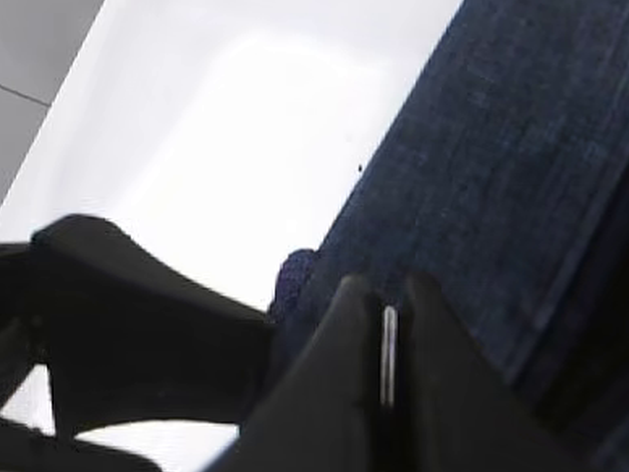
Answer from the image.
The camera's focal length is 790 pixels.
(1) Point (319, 467) is how far from the camera?
Solution: Approximately 2.9 inches.
(2) Give an estimate of the distance between point (409, 10) and point (194, 109).
Solution: Approximately 8.0 inches.
(3) How distant is point (417, 432) from point (295, 167)?
Solution: Approximately 16.4 inches.
